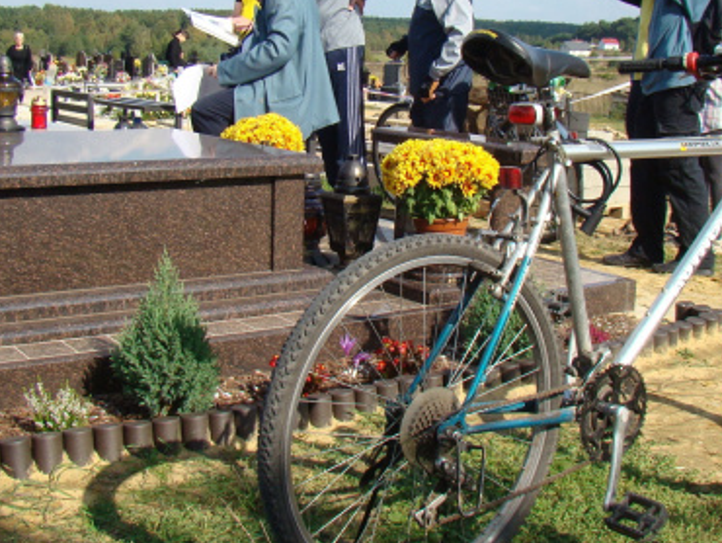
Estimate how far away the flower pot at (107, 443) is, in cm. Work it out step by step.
Edges: (109, 422), (108, 461)
True span ≈ 13.1 cm
Apparent span = √((109 − 108)² + (461 − 422)²) = 39 px
Focal length ≈ 1010 px
Distance = focal length × true span / apparent span = 1010 × 13.1 / 39 = 339.3 cm
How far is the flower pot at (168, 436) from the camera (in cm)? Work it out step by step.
Edges: (168, 415), (168, 453)
True span ≈ 12.9 cm
Apparent span = 453 − 415 = 38 px
Distance = focal length × true span / apparent span = 1010 × 12.9 / 38 = 342.9 cm
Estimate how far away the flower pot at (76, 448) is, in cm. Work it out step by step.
Edges: (78, 427), (78, 466)
True span ≈ 12.6 cm
Apparent span = 466 − 427 = 39 px
Distance = focal length × true span / apparent span = 1010 × 12.6 / 39 = 326.3 cm
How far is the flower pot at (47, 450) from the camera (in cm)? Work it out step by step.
Edges: (47, 431), (47, 474)
True span ≈ 13.7 cm
Apparent span = 474 − 431 = 43 px
Distance = focal length × true span / apparent span = 1010 × 13.7 / 43 = 321.8 cm
